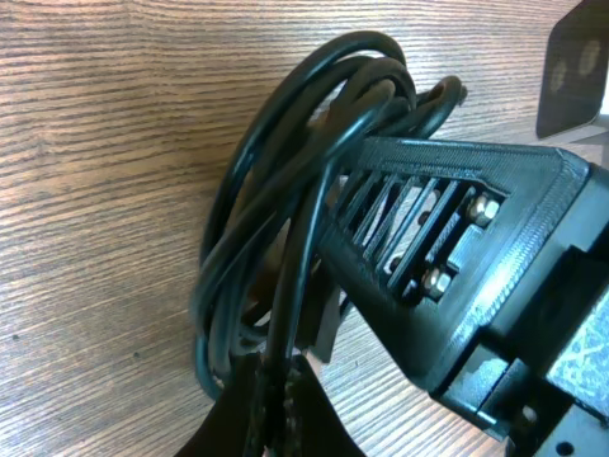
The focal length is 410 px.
Where along the depth axis is pixel (x=355, y=267), counting from the camera? No need to be exact. Reply in plain English. The distance from the camera to pixel (x=355, y=267) is 0.10 m.
From the camera, how far is pixel (x=437, y=172)? No need to be exact. Reply in plain English. Pixel (x=437, y=172) sits 0.10 m from the camera.
How far does pixel (x=602, y=423) lie from the point of view of this shot? No need to be exact. Reply in plain English. From where the picture was taken, pixel (x=602, y=423) is about 0.09 m away.
Pick the nearer of pixel (x=506, y=217) and pixel (x=171, y=297). Reply in plain English. Of pixel (x=506, y=217) and pixel (x=171, y=297), the one in front from the camera's view is pixel (x=506, y=217).
depth from camera for pixel (x=74, y=381)
No need to be exact. Reply in plain English. From where the picture was taken, pixel (x=74, y=381) is about 0.14 m away.
